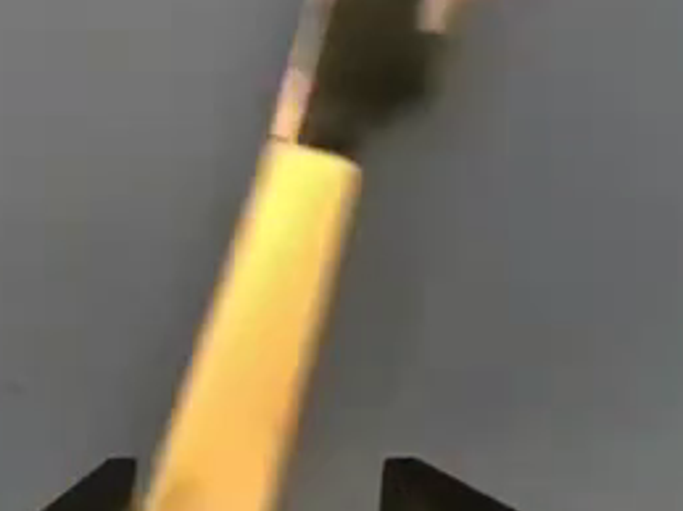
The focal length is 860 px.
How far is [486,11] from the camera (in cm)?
10.2

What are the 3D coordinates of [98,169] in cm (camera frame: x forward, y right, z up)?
(10.6, -3.1, 1.1)

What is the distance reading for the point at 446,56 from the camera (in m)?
0.10

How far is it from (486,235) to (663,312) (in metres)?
0.02

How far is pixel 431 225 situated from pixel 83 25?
4.9 centimetres

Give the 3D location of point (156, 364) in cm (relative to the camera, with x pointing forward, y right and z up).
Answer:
(11.4, -2.5, -1.5)

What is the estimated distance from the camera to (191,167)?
0.11 m

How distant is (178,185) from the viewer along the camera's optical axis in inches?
4.21

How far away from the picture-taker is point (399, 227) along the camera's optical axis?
0.11m

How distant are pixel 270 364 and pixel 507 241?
32 millimetres

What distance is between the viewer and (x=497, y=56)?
103mm

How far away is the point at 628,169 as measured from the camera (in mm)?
107

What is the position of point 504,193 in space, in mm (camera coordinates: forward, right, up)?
(108, 19, 7)

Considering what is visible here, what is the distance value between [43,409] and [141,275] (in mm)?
26

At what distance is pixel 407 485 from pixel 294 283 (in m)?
0.03

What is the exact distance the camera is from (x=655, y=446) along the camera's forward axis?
4.58 inches

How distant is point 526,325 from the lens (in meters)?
0.11

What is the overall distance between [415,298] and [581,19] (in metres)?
0.04
